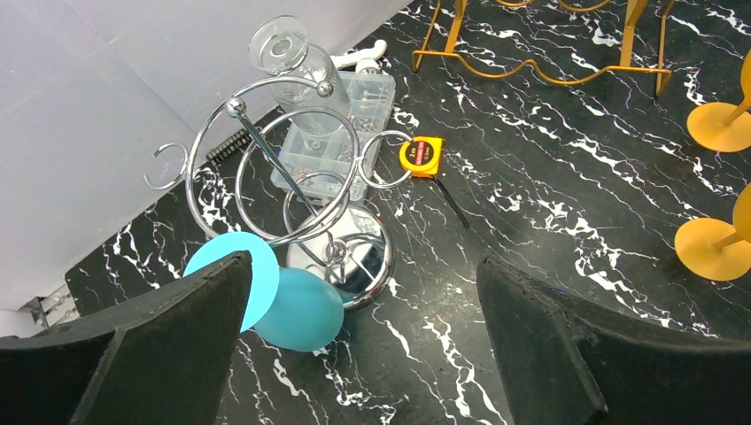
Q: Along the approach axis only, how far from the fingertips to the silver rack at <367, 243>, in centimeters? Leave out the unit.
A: 21.3
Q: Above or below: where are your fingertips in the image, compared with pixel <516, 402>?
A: above
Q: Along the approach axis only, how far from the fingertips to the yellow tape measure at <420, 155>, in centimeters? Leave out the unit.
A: 32.3
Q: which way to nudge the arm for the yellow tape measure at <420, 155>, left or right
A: right
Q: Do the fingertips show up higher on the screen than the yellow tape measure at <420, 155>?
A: no
